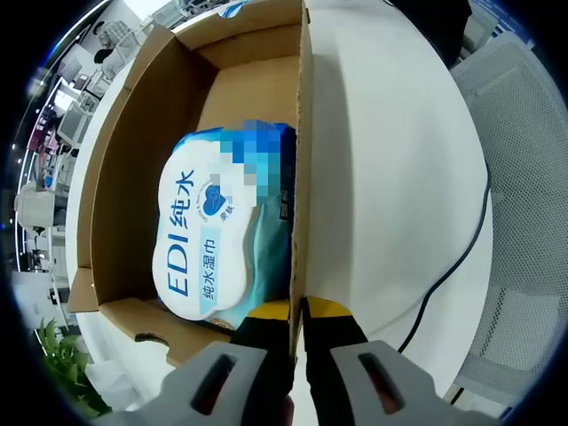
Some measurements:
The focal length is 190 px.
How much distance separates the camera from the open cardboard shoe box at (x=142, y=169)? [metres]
0.122 m

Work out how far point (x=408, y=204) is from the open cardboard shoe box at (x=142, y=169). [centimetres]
22.9 cm

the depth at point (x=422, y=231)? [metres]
0.126 m

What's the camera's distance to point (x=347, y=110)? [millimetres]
148 mm

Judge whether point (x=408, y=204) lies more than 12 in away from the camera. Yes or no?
no

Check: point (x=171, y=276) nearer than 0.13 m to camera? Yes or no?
yes

